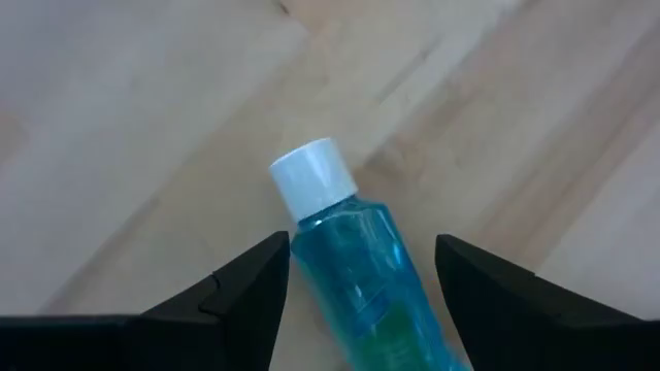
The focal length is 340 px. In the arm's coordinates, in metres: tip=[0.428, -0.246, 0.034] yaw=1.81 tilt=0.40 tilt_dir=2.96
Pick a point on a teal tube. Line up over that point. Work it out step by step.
Teal tube: pixel (355, 262)
Spot straight below the gripper: (363, 247)
Gap right in the picture ≈ -0.005 m
Gap up in the picture ≈ -0.003 m
Picture right, in the arm's axes = (cos(yaw), sin(yaw)) = (cos(1.81), sin(1.81)) = (-0.237, 0.972)
Picture up, in the arm's axes = (-sin(yaw), cos(yaw)) = (-0.972, -0.237)
Move = gap right · picture right + gap up · picture up = -0.005 · (-0.237, 0.972) + (-0.003) · (-0.972, -0.237) = (0.004, -0.004) m
Goal = tip + move = (0.428, -0.246) + (0.004, -0.004) = (0.432, -0.250) m
Length of the move = √(0.004² + (-0.004)²) = 0.006 m
Already lined up (within 0.02 m)? 0.006 < 0.02, so yes
